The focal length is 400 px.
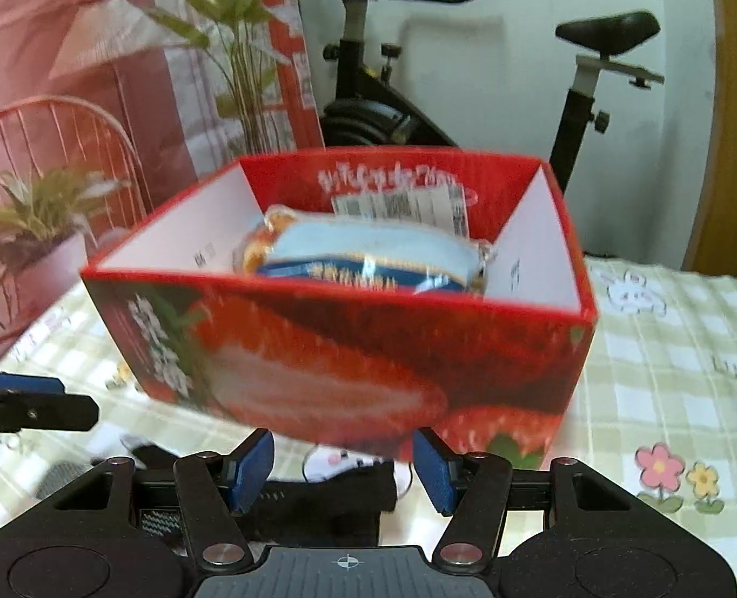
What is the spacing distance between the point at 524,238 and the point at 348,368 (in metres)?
0.172

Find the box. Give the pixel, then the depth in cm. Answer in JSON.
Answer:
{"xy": [341, 353], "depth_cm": 19.0}

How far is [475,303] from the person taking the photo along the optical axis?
153 millimetres

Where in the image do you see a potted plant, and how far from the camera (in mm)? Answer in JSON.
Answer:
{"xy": [27, 207], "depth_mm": 437}

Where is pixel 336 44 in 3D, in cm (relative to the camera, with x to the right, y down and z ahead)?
(-7.3, -69.1, 93.0)

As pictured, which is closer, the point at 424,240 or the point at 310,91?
the point at 424,240

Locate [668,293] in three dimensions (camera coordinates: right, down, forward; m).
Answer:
(0.329, -0.016, 0.352)

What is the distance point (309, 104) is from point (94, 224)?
0.600 metres

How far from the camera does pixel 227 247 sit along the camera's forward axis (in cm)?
37.0

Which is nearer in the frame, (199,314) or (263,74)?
(199,314)

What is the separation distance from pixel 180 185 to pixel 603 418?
29.76 inches

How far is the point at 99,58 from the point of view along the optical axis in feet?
1.516

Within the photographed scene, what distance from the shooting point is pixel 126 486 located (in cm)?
6.7

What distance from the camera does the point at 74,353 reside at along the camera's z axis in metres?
0.361

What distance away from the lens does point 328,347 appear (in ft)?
0.624

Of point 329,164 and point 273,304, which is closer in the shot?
point 273,304

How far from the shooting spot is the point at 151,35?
52.8 centimetres

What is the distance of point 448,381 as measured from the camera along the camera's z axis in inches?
7.07

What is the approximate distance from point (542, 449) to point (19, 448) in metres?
0.432
